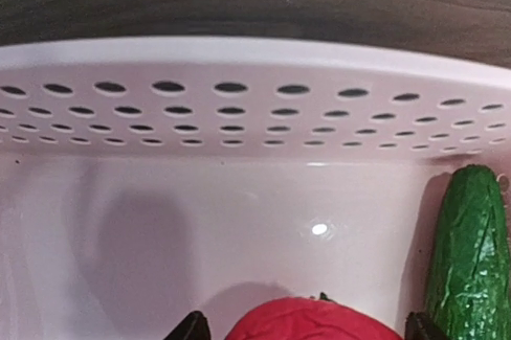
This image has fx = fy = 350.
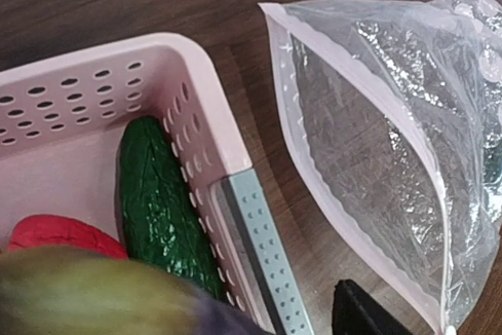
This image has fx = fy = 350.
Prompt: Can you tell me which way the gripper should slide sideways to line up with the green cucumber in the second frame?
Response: left

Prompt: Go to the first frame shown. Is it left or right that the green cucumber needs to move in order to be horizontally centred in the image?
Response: left

